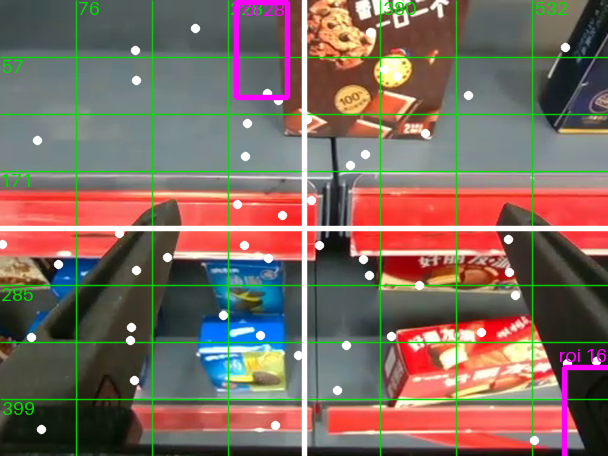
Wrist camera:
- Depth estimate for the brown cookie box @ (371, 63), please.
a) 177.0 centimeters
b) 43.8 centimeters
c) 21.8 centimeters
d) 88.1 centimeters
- c
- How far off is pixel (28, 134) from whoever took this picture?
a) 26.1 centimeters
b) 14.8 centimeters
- a
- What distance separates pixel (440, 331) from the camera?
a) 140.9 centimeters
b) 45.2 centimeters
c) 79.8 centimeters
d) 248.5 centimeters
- b
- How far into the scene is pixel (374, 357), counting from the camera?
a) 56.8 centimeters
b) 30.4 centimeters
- a
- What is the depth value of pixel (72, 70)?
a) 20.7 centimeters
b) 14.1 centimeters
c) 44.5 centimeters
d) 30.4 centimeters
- d
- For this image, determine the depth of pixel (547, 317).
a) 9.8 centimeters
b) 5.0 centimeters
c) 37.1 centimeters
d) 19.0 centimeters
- a
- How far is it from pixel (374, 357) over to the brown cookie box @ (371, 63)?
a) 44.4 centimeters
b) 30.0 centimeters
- a
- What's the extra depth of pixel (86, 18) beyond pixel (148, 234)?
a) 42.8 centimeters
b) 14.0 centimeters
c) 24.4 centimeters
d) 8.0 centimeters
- c
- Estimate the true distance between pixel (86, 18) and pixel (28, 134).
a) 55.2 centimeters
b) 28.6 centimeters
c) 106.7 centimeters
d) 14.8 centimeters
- d
